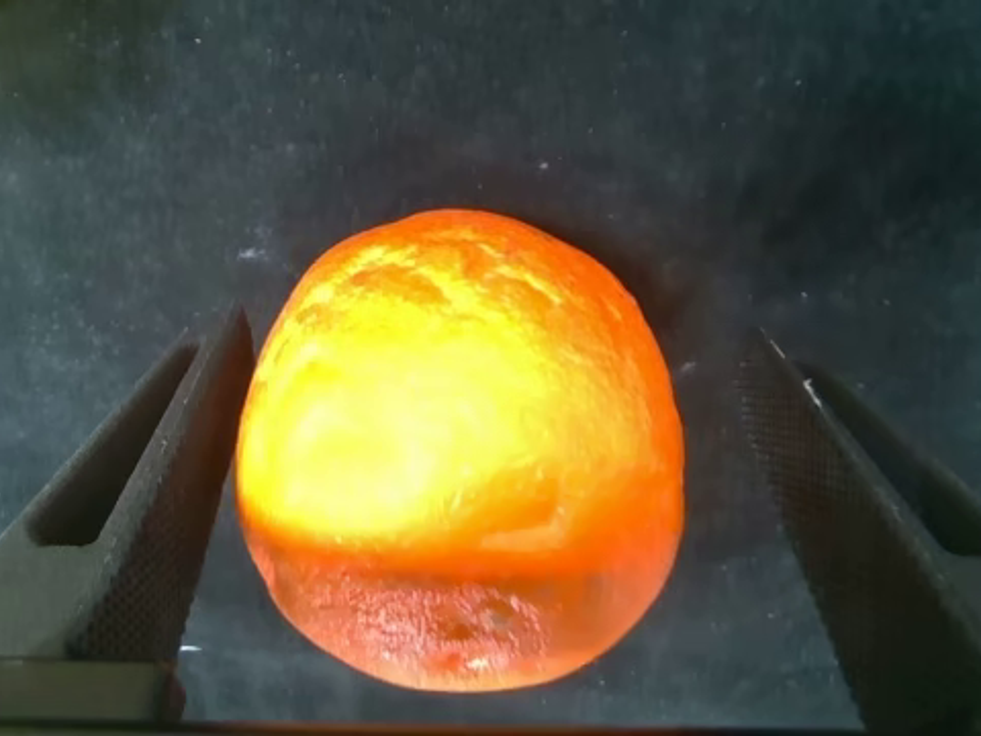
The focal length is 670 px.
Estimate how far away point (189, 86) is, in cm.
11.4
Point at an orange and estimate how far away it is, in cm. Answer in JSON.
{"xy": [456, 450], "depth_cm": 7.8}
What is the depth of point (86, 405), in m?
0.154
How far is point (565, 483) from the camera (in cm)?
8.0
